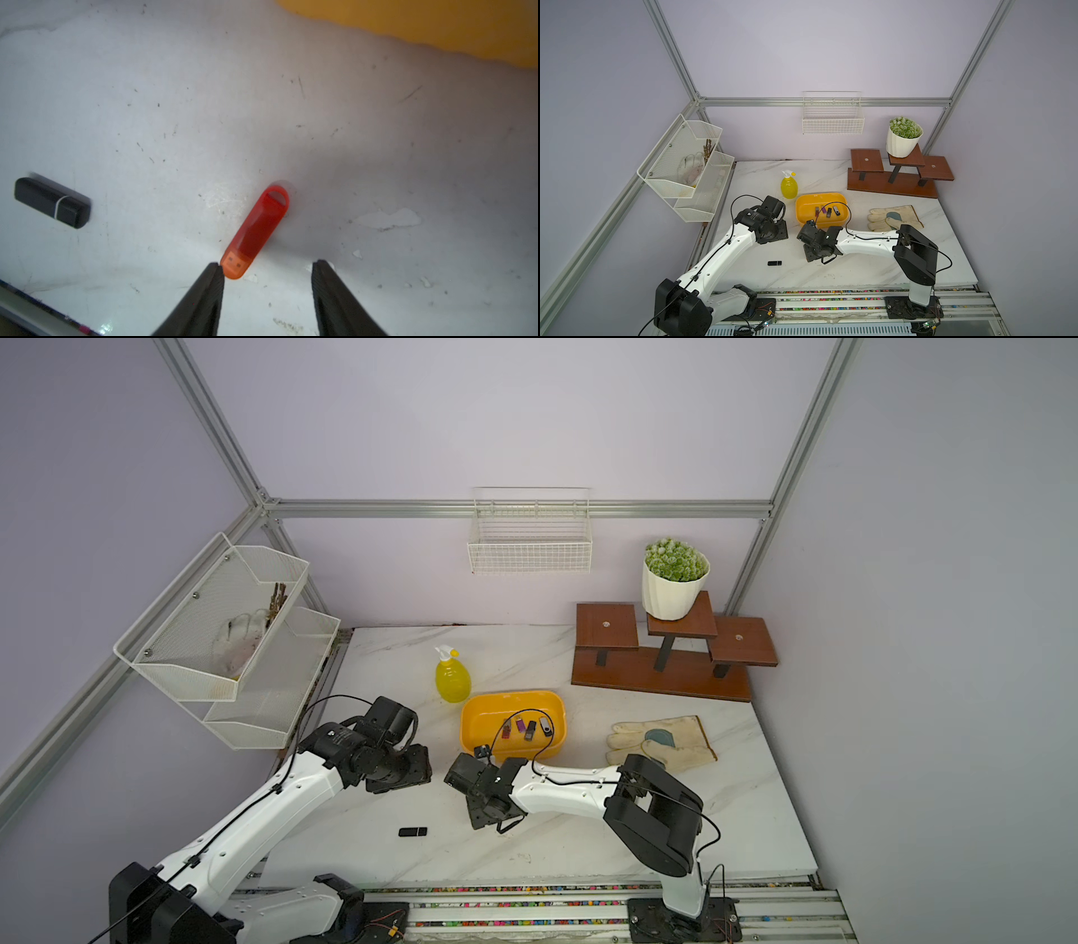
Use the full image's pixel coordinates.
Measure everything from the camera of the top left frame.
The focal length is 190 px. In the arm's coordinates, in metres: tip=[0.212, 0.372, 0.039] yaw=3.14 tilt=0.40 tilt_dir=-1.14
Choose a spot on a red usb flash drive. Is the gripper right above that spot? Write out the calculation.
Red usb flash drive: pixel (256, 229)
Spot straight below the gripper: (274, 246)
Gap right in the image ≈ -0.009 m
Gap up in the image ≈ 0.014 m
Image right, in the arm's axes = (cos(yaw), sin(yaw)) = (cos(3.14), sin(3.14)) = (-1.000, 0.002)
Image up, in the arm's axes = (-sin(yaw), cos(yaw)) = (-0.002, -1.000)
Move = gap right × image right + gap up × image up = -0.009 × (-1.000, 0.002) + 0.014 × (-0.002, -1.000) = (0.009, -0.014) m
Target = tip + move = (0.212, 0.372) + (0.009, -0.014) = (0.221, 0.358) m
Length of the move = √(0.009² + (-0.014)²) = 0.017 m
Lined up (within 0.02 m)? 0.017 < 0.02, so yes
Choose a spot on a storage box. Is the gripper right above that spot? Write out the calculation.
Storage box: pixel (437, 26)
Spot straight below the gripper: (274, 246)
Gap right in the image ≈ 0.078 m
Gap up in the image ≈ 0.113 m
Image right, in the arm's axes = (cos(yaw), sin(yaw)) = (cos(3.14), sin(3.14)) = (-1.000, 0.002)
Image up, in the arm's axes = (-sin(yaw), cos(yaw)) = (-0.002, -1.000)
Move = gap right × image right + gap up × image up = 0.078 × (-1.000, 0.002) + 0.113 × (-0.002, -1.000) = (-0.078, -0.113) m
Target = tip + move = (0.212, 0.372) + (-0.078, -0.113) = (0.134, 0.259) m
Length of the move = √((-0.078)² + (-0.113)²) = 0.137 m
Lined up (within 0.02 m)? 0.137 ≥ 0.02, so no
